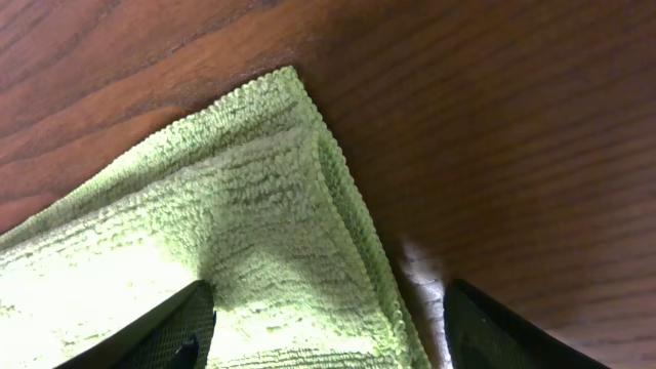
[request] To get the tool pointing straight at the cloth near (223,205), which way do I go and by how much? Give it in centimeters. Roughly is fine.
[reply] 3 cm to the left, then 2 cm up.
